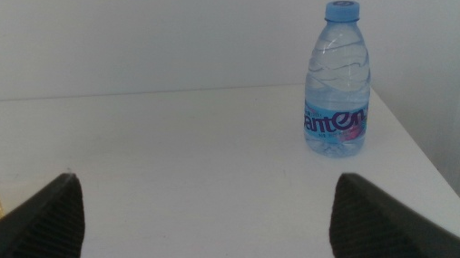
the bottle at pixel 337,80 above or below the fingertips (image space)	above
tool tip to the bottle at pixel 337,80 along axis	30.0 cm
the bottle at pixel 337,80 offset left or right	14.8 cm to the right
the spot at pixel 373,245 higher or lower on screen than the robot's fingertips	lower
